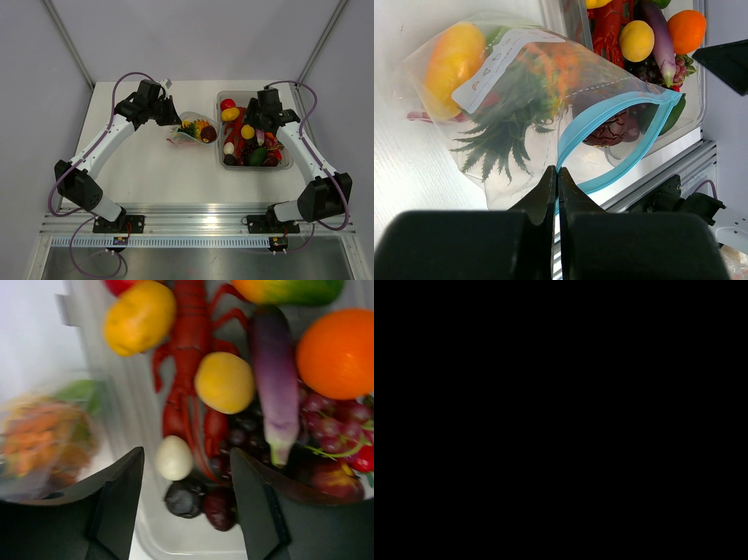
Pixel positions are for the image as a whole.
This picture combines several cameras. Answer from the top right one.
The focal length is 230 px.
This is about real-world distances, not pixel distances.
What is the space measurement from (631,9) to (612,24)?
87mm

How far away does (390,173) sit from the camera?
292mm

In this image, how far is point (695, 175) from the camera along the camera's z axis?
27.30 inches

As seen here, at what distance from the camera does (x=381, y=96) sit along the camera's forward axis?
0.274 m

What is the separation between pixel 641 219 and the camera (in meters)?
0.032

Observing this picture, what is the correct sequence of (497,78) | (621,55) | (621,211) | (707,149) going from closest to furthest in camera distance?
(497,78) < (621,55) < (621,211) < (707,149)

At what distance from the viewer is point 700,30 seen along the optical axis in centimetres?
41.5

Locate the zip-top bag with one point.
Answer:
[520, 105]

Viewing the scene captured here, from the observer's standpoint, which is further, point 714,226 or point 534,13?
point 714,226

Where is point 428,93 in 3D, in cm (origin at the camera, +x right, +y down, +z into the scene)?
(-15.6, -5.7, 26.4)

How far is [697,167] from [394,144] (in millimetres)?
750

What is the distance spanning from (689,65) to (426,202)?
54.4cm

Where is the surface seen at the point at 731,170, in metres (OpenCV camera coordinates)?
(0.541, 0.091, 0.722)

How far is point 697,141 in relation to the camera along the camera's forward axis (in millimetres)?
683

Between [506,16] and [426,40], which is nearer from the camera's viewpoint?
[426,40]

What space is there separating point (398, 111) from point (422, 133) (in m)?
0.038

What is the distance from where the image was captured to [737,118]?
0.647 metres

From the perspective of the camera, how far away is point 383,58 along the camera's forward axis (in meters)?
0.270
